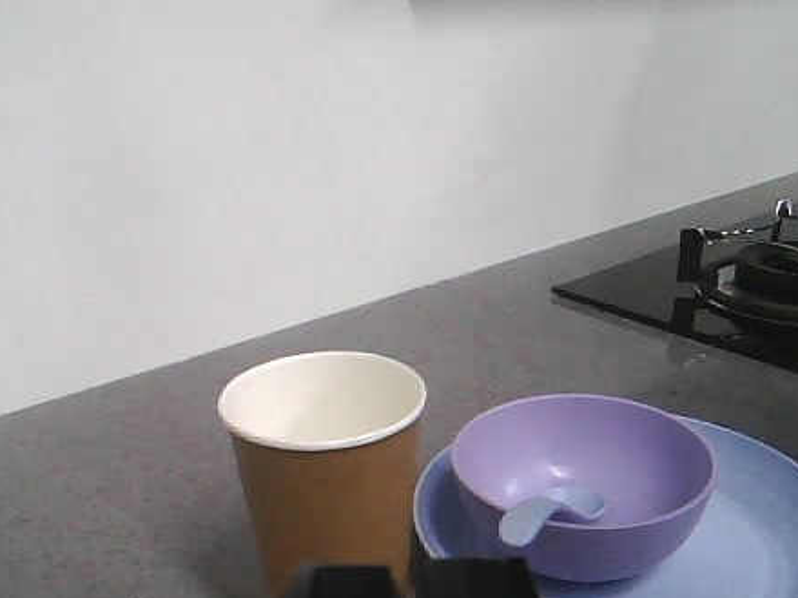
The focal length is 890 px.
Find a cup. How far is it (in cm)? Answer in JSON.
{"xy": [323, 424], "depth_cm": 42.0}
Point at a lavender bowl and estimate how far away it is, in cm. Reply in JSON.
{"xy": [641, 457], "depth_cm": 50.6}
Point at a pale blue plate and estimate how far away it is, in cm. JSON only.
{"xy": [766, 562], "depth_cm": 45.2}
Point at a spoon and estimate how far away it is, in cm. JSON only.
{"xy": [525, 520], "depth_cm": 38.3}
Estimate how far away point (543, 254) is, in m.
0.950
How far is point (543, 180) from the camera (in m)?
0.952
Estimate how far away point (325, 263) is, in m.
0.803
